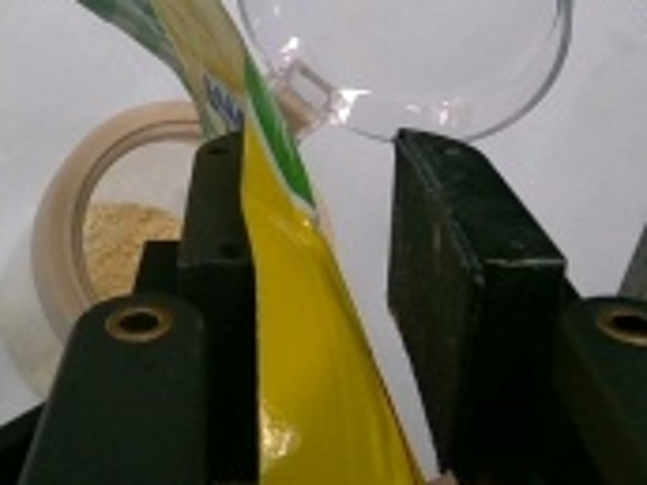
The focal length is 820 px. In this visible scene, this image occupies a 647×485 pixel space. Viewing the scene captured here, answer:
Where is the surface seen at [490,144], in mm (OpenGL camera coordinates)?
(77, 46, -388)

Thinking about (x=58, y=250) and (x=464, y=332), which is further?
(x=58, y=250)

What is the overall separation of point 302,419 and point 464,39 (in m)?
0.142

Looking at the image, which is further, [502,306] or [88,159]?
[88,159]

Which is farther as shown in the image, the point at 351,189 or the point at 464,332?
the point at 351,189

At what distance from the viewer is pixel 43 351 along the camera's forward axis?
27.1 centimetres

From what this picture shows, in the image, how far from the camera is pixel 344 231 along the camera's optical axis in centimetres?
34.0

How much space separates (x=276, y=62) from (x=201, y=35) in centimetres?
7.3

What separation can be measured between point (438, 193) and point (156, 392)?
0.043 meters

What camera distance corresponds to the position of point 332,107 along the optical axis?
220 millimetres

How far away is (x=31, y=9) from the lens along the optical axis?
11.80 inches

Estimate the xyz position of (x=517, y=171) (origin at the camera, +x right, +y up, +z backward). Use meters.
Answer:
(0.090, 0.034, -0.391)

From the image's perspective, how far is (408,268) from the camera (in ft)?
0.361

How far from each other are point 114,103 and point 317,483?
25.8cm

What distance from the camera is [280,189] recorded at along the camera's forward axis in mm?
96

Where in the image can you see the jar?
(95, 246)

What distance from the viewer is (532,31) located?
0.610 ft

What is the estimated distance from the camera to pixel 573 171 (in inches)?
16.06

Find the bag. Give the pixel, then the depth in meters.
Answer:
(302,359), 0.079 meters
